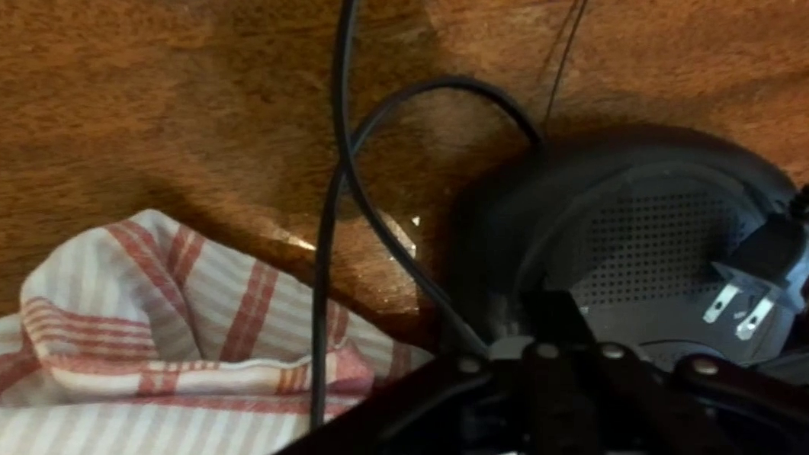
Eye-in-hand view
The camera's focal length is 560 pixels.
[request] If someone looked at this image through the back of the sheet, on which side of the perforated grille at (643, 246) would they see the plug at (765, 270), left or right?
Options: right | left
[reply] left
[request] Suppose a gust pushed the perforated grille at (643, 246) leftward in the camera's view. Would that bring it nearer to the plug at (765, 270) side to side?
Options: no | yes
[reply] no
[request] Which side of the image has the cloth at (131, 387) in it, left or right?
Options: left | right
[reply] left
